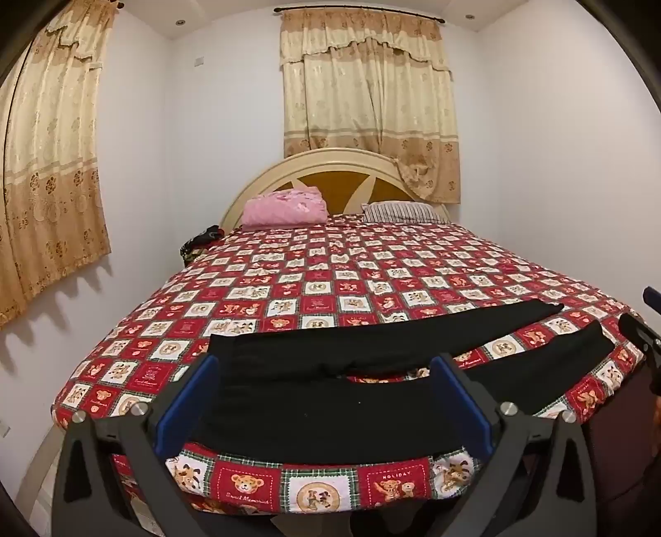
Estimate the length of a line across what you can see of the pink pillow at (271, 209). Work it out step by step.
Physical size ≈ 54.3 cm
Edges: (243, 212), (325, 204)
Apparent size = √((325 − 243)² + (212 − 204)²) = 82 px
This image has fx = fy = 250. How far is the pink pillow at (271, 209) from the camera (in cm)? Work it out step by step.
Depth = focal length × physical size / apparent size = 250 × 54.3 / 82 = 165.5 cm
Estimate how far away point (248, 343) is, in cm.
47.8
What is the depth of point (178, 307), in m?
0.664
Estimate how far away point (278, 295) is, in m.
0.691
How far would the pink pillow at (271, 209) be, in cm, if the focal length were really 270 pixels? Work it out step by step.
Depth = focal length × physical size / apparent size = 270 × 54.3 / 82 = 178.8 cm
